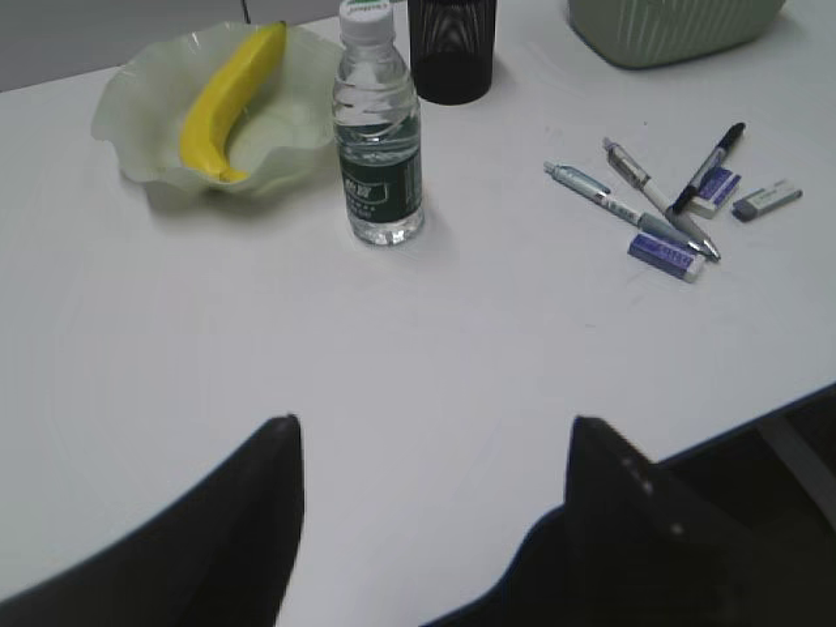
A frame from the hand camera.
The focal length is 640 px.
Query: Which side of the blue-and-white eraser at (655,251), right or left in the camera view, faces away from the bottle at (375,98)?
Result: Right.
Query: Someone behind the camera has a finger on the blue-and-white eraser. Should I tell them to slide it left or right to reach the bottle at (375,98)?
Result: Left.
